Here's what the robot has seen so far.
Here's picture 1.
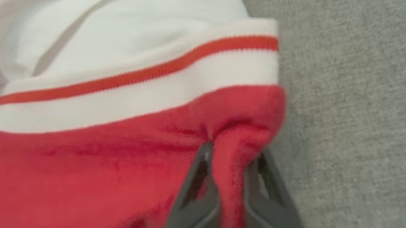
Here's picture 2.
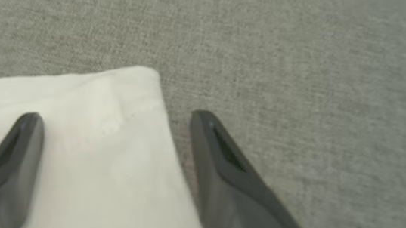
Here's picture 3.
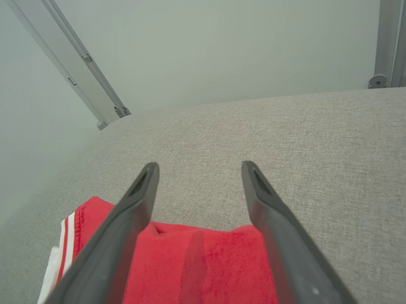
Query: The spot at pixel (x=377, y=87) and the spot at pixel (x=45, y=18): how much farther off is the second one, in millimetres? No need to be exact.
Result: The spot at pixel (x=45, y=18) is farther by 239mm.
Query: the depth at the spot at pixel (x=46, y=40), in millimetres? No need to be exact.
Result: I'd estimate 757mm.
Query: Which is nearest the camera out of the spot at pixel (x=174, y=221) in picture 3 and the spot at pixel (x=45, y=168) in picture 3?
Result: I'd say the spot at pixel (x=174, y=221) in picture 3.
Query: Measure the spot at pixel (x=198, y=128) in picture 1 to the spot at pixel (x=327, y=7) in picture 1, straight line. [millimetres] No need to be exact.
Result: approx 77mm
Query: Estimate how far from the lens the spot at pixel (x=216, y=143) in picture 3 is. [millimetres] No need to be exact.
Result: Around 285mm.
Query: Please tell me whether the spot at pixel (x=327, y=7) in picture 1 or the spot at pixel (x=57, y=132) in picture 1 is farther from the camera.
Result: The spot at pixel (x=327, y=7) in picture 1 is more distant.
